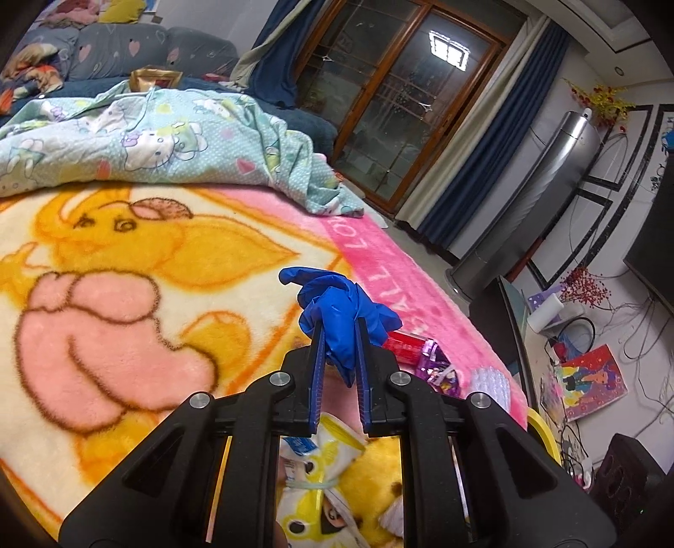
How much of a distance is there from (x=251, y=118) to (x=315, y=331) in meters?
0.413

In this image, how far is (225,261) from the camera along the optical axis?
24.3cm

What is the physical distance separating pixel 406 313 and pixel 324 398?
0.588 ft

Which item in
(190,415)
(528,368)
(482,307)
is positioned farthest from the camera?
(482,307)

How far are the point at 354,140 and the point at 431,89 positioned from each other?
0.922m

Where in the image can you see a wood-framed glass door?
[404,126]

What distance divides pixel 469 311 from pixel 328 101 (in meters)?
2.264

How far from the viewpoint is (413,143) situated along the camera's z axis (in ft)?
7.055

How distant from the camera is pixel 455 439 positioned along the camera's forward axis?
59 millimetres

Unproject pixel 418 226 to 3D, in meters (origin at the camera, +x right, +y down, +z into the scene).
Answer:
(0.687, -0.357, 2.087)

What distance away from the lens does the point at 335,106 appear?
7.229 feet

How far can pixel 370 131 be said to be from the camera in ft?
7.371

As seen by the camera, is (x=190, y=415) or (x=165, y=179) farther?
(x=165, y=179)

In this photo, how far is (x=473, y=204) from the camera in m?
1.886

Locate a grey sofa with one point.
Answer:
[139, 55]

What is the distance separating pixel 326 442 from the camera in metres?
0.125

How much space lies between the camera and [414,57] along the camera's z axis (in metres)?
1.754

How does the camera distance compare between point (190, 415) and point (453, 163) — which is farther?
point (453, 163)

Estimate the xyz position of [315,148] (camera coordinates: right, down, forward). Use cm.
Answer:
(-17.0, -97.6, 195.1)
